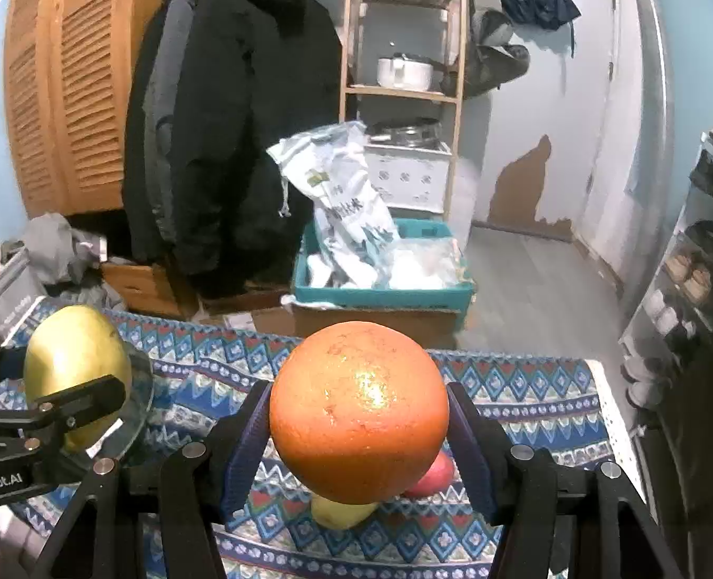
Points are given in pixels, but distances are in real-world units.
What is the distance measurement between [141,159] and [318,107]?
434 mm

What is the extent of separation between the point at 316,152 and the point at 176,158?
28.8 centimetres

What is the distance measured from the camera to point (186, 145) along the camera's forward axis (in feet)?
1.75

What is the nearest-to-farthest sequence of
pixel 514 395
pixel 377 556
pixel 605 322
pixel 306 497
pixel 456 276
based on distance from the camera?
pixel 377 556 → pixel 306 497 → pixel 514 395 → pixel 456 276 → pixel 605 322

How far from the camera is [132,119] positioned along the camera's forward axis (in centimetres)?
54.6

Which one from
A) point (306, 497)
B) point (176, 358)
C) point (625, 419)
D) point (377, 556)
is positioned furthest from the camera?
point (625, 419)

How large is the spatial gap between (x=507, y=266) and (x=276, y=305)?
106.6 centimetres

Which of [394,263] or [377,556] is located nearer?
[377,556]

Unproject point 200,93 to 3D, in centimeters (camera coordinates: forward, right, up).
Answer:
(50.6, -30.8, 39.3)

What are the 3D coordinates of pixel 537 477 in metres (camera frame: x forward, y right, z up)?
(0.058, 0.043, -0.044)

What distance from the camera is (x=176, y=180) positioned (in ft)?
1.86

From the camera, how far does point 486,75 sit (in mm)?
671

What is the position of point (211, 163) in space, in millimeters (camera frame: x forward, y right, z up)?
(568, -286, 252)

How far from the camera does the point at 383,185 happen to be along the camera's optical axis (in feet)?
2.60

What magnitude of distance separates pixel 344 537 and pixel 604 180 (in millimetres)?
1913

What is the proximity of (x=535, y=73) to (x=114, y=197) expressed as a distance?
5.885 feet

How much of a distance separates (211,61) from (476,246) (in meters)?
1.38

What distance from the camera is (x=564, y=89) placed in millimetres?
1150

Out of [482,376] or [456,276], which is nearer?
[482,376]

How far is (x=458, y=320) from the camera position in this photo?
2.116 feet

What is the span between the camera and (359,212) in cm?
69.6

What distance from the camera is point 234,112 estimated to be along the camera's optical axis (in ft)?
1.80
